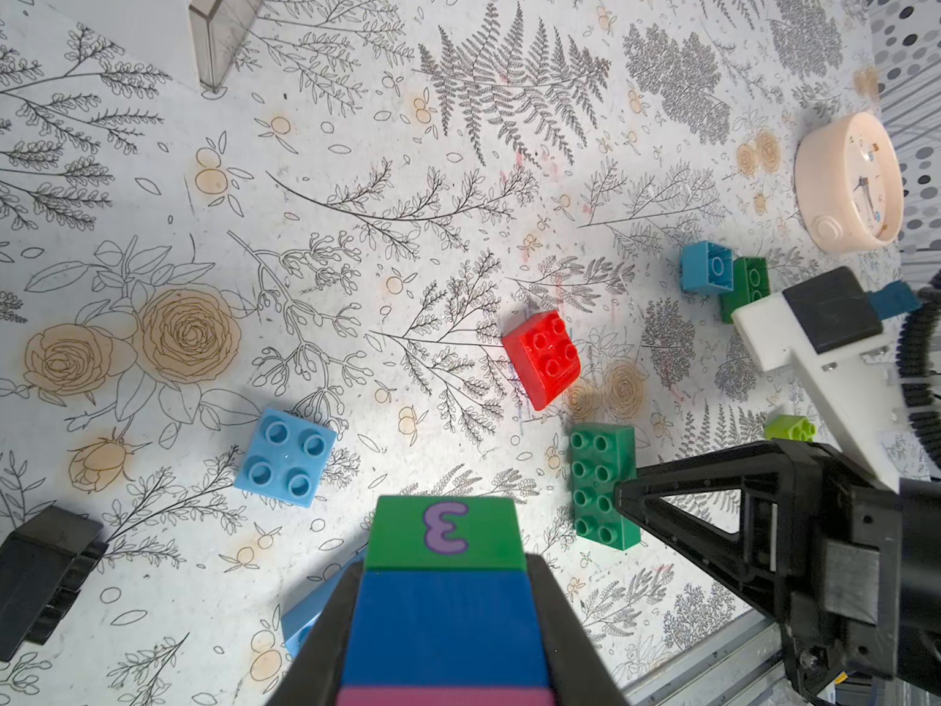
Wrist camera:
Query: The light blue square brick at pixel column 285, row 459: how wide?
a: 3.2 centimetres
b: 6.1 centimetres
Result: a
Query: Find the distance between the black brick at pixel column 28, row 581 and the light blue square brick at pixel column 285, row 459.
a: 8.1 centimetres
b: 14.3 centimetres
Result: a
